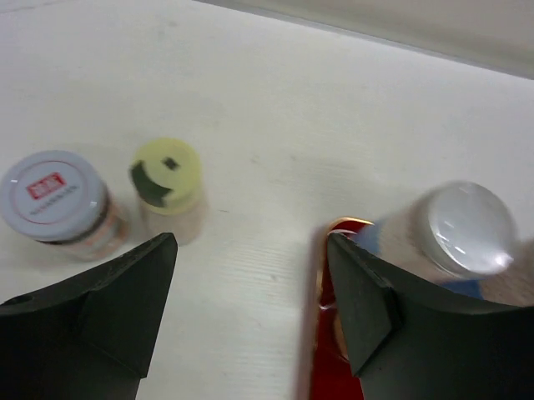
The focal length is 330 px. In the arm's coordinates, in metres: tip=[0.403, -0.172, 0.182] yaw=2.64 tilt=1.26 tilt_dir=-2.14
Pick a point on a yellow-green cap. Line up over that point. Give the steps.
Yellow-green cap: at (165, 170)
Spot straight below the gripper: (218, 287)
Error right in the picture ≈ -0.048 m
Error up in the picture ≈ 0.062 m
Picture right, in the arm's axes = (cos(yaw), sin(yaw)) = (cos(2.64), sin(2.64)) = (-0.877, 0.481)
Picture up, in the arm's axes = (-sin(yaw), cos(yaw)) = (-0.481, -0.877)
Move = error right × picture right + error up × picture up = -0.048 × (-0.877, 0.481) + 0.062 × (-0.481, -0.877) = (0.012, -0.077) m
Target = tip + move = (0.403, -0.172) + (0.012, -0.077) = (0.415, -0.249) m
Distance to move = √(0.012² + (-0.077)²) = 0.078 m
Lined up before the move (within 0.02 m)? 0.078 ≥ 0.02, so no
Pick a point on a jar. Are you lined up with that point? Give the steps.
Jar: at (56, 202)
Spot straight below the gripper: (218, 287)
Error right in the picture ≈ -0.115 m
Error up in the picture ≈ 0.039 m
Picture right, in the arm's axes = (cos(yaw), sin(yaw)) = (cos(2.64), sin(2.64)) = (-0.877, 0.481)
Picture up, in the arm's axes = (-sin(yaw), cos(yaw)) = (-0.481, -0.877)
Move = error right × picture right + error up × picture up = -0.115 × (-0.877, 0.481) + 0.039 × (-0.481, -0.877) = (0.082, -0.090) m
Target = tip + move = (0.403, -0.172) + (0.082, -0.090) = (0.485, -0.262) m
Distance to move = √(0.082² + (-0.090)²) = 0.122 m
Lined up (within 0.02 m)? 0.122 ≥ 0.02, so no
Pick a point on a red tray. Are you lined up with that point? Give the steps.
Red tray: at (332, 381)
Spot straight below the gripper: (218, 287)
Error right in the picture ≈ 0.105 m
Error up in the picture ≈ -0.081 m
Picture right, in the arm's axes = (cos(yaw), sin(yaw)) = (cos(2.64), sin(2.64)) = (-0.877, 0.481)
Picture up, in the arm's axes = (-sin(yaw), cos(yaw)) = (-0.481, -0.877)
Move = error right × picture right + error up × picture up = 0.105 × (-0.877, 0.481) + (-0.081) × (-0.481, -0.877) = (-0.053, 0.122) m
Target = tip + move = (0.403, -0.172) + (-0.053, 0.122) = (0.350, -0.050) m
Distance to move = √((-0.053)² + 0.122²) = 0.133 m
Lined up (within 0.02 m)? 0.133 ≥ 0.02, so no
